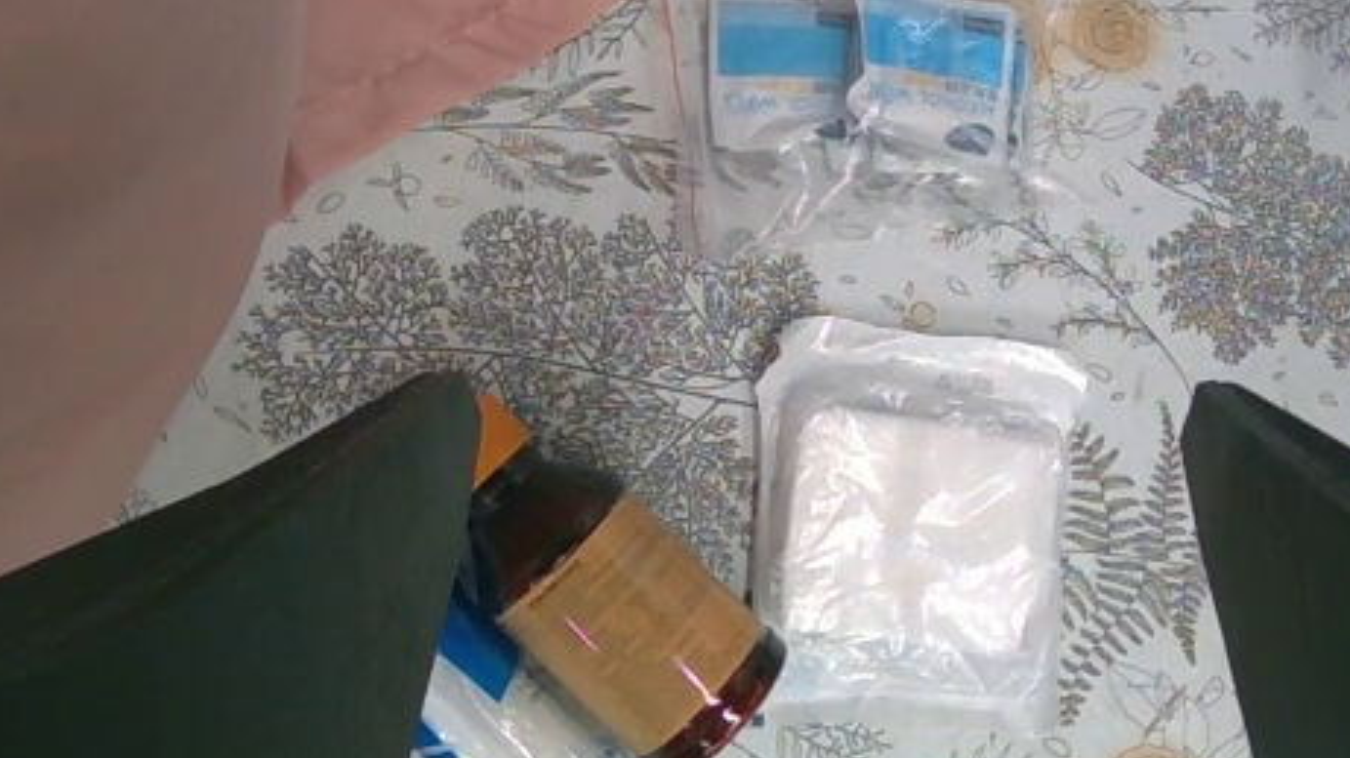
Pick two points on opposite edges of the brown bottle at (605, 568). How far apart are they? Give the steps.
Physical span ≈ 4.1 cm
Edge pixels: (525, 651), (654, 519)
Span in pixels = sqrt((654 - 525)^2 + (651 - 519)^2) = 185 px
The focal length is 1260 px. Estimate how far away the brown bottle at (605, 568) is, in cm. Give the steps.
Distance from the camera = focal length * physical span / span in pixels = 1260 * 4.1 / 185 = 27.9 cm
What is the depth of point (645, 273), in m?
0.349
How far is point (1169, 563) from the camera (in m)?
0.377
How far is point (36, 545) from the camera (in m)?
0.230
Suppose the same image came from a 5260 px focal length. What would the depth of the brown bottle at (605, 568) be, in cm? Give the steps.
Distance from the camera = focal length * physical span / span in pixels = 5260 * 4.1 / 185 = 116.6 cm
